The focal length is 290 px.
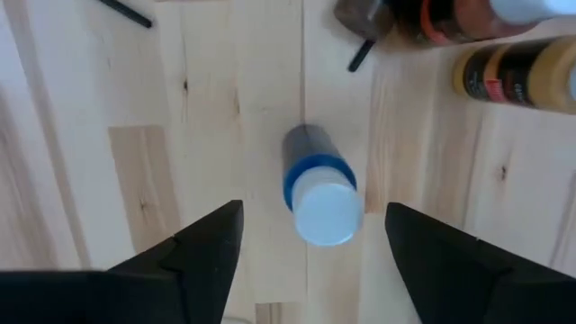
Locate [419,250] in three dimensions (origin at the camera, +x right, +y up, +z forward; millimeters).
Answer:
(38, -25, 84)

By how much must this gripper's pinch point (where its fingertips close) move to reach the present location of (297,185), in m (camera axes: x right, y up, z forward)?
(-0.007, 0.009, 0.009)

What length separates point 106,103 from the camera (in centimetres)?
19.0

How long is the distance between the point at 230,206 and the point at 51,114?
0.172m

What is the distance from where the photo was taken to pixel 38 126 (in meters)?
0.193

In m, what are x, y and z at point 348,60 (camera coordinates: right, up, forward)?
(0.039, 0.065, 0.186)

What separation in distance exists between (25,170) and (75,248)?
6.7cm

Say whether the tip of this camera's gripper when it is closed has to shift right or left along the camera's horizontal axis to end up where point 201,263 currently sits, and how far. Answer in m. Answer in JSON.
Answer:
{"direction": "left", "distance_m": 0.031}

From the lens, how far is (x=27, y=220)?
21.4cm

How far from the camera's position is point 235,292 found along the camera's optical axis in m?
0.239

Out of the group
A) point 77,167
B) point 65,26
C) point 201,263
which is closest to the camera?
point 201,263

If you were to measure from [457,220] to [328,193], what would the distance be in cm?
16.9

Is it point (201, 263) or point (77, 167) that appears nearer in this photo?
point (201, 263)

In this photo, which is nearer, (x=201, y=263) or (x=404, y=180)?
(x=201, y=263)

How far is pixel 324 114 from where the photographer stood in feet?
0.644

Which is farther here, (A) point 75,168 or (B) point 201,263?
(A) point 75,168

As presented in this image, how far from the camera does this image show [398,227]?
0.096m

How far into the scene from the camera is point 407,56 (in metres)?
0.186

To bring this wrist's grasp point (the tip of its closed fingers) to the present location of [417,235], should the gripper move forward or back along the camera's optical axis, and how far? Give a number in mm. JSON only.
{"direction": "back", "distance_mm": 24}

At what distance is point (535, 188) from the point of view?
217 mm

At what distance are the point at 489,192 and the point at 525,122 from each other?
0.054 metres

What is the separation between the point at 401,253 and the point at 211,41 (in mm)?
160

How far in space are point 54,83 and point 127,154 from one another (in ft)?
0.201

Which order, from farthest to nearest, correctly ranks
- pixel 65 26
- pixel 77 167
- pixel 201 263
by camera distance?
pixel 77 167 > pixel 65 26 > pixel 201 263

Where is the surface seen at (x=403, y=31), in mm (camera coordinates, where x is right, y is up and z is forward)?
(72, 82, 182)

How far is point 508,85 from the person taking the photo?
146 mm

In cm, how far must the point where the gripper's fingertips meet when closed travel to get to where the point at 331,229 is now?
0.9
